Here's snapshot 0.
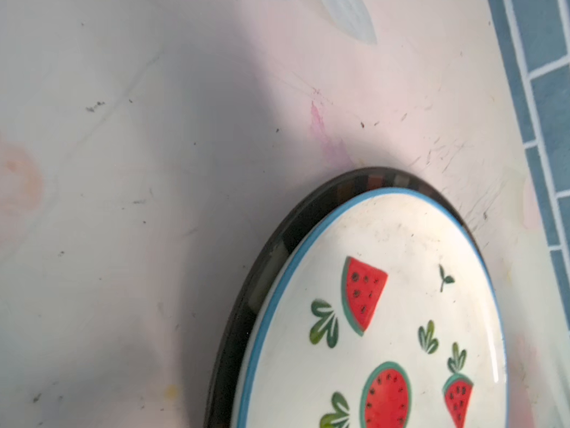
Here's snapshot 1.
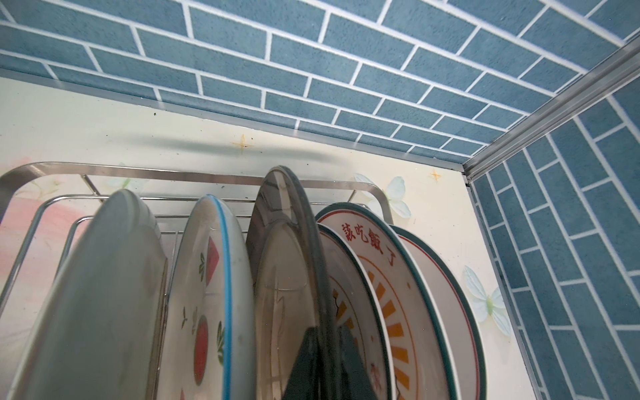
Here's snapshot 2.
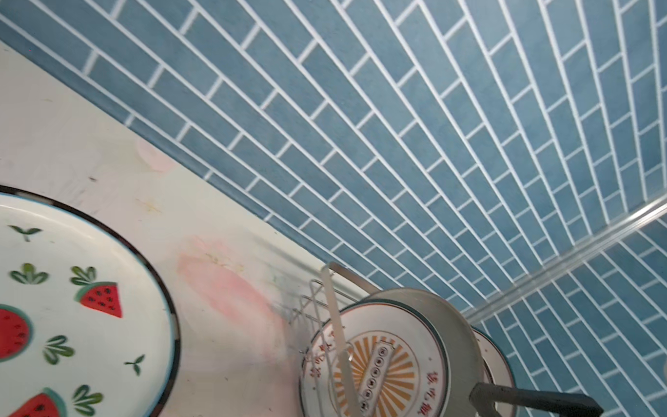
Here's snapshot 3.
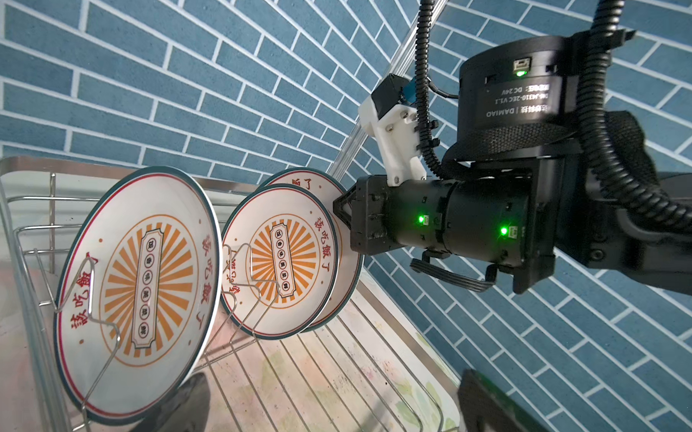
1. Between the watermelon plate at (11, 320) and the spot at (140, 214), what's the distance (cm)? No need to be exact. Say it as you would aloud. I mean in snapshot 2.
Eighteen centimetres.
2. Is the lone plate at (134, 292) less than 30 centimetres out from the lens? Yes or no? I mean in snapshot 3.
Yes.
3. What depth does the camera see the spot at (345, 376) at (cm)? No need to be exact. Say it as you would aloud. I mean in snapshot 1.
Seven centimetres.
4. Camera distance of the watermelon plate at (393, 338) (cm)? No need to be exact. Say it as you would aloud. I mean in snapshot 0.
Nineteen centimetres.
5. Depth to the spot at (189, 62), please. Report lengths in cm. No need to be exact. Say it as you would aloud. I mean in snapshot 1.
Thirty-one centimetres.
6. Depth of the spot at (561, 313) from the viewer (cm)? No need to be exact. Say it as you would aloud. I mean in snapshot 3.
Fifty-one centimetres.
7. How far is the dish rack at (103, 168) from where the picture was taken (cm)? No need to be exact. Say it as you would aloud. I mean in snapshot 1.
Seventeen centimetres.
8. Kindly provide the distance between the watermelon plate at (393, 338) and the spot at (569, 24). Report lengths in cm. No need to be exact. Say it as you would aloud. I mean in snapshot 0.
Thirty-three centimetres.
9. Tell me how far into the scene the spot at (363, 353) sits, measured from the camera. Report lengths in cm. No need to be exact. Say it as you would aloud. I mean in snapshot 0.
Seventeen centimetres.
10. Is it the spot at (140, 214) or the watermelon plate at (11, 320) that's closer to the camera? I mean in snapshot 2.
The watermelon plate at (11, 320).
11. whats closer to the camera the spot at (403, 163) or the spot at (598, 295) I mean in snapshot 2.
The spot at (403, 163).
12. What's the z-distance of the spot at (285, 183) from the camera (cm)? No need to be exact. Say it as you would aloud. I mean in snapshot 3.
Thirty-three centimetres.
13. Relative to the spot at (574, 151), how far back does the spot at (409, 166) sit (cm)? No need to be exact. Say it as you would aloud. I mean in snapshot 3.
Nine centimetres.
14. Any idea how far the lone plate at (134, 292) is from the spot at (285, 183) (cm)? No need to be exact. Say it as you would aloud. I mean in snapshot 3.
Nineteen centimetres.
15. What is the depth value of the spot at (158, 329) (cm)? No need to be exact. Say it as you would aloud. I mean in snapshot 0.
Thirteen centimetres.
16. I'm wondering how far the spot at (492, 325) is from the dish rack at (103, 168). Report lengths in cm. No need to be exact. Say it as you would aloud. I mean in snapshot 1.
Fifty-three centimetres.
